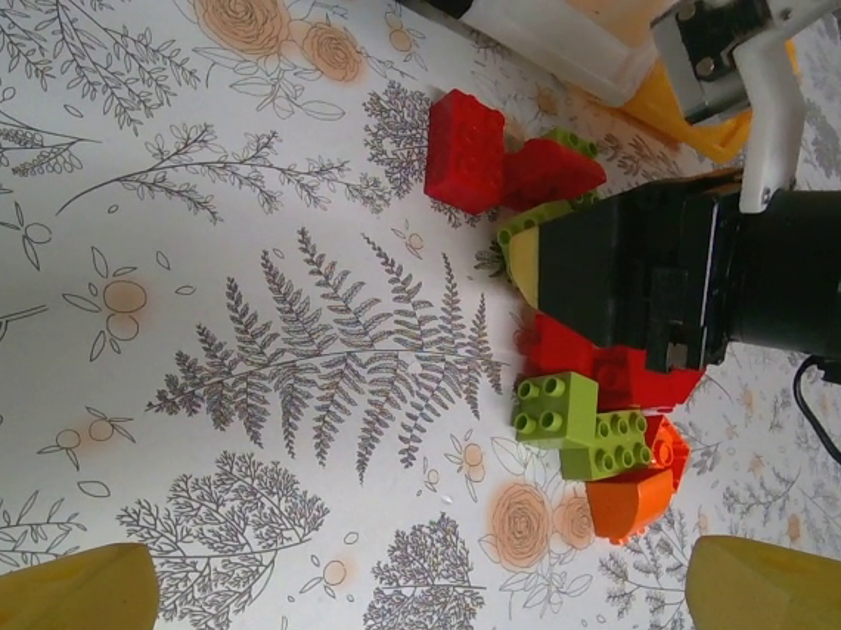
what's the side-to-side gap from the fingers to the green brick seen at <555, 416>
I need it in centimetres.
Right 6.2 cm
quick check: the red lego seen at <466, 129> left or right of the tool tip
Right
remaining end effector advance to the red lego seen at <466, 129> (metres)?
About 0.210 m
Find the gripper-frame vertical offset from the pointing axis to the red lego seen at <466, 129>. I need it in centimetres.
Up 5.1 cm
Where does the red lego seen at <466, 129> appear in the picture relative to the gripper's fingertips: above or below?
Above
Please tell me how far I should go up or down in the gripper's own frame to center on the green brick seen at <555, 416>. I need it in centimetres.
Down 6.5 cm
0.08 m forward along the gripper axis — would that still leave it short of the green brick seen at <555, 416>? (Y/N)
Y
